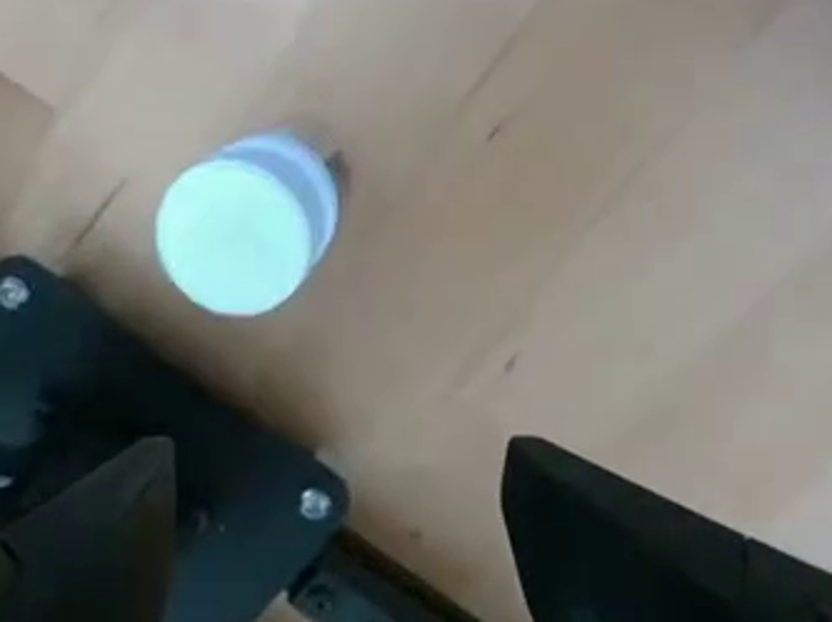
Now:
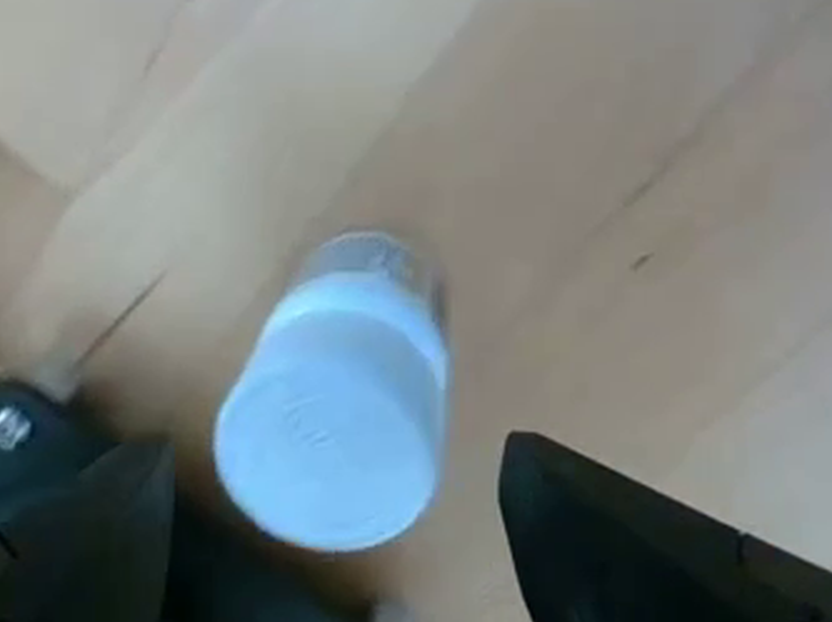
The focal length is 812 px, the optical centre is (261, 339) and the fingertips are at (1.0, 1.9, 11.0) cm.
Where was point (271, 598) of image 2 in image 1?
[230, 435]
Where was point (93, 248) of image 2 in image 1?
[74, 157]
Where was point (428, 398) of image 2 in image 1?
[316, 209]
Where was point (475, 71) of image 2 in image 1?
out of view
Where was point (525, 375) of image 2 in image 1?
[411, 229]
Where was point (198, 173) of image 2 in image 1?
[149, 92]
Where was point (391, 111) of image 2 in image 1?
[288, 37]
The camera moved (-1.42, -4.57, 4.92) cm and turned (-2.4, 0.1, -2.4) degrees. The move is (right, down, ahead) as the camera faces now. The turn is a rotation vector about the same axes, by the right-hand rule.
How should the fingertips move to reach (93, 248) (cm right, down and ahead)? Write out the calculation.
In image 1: (74, 157)
Lens distortion: small
Corrected for the turn = (74, 157) rotated by (2.4, -0.1, 2.4) degrees = (79, 113)
Parallax in y = 113 - 248 = -135 px
Pixels from centre = 113 - 339 = -226 px
Depth = (focal length * move down - pixels from centre * move ahead) / parallax = (812 * (-4.57) - (-226) * 4.92) / (-135) = (-3710.84 - (-1111.92)) / (-135) = -2598.92 / (-135) = 19.3 cm
Right of the camera = (x - centre x) * depth / focal length = (93 - 261) * 19.3 / 812 = -4.0 cm
Down from the camera = (y - centre y) * depth / focal length = (248 - 339) * 19.3 / 812 = -2.2 cm
Offset = (right, down, depth) - fingertips = (-4.0, -2.2, 19.3) - (1.0, 1.9, 11.0) = (-5.0, -4.1, 8.3) cm
Would the fingertips close on that exact spot? no
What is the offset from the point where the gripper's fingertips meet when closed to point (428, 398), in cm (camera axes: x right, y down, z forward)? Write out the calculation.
In image 1: (316, 209)
Lens distortion: small
Corrected for the turn = (316, 209) rotated by (2.4, -0.1, 2.4) degrees = (321, 176)
Parallax in y = 176 - 398 = -222 px
Pixels from centre = 176 - 339 = -163 px
Depth = (focal length * move down - pixels from centre * move ahead) / parallax = (812 * (-4.57) - (-163) * 4.92) / (-222) = (-3710.84 - (-801.96)) / (-222) = -2908.88 / (-222) = 13.1 cm
Right of the camera = (x - centre x) * depth / focal length = (428 - 261) * 13.1 / 812 = 2.7 cm
Down from the camera = (y - centre y) * depth / focal length = (398 - 339) * 13.1 / 812 = 1.0 cm
Offset = (right, down, depth) - fingertips = (2.7, 1.0, 13.1) - (1.0, 1.9, 11.0) = (1.7, -0.9, 2.1) cm
Would the fingertips close on that exact spot? no
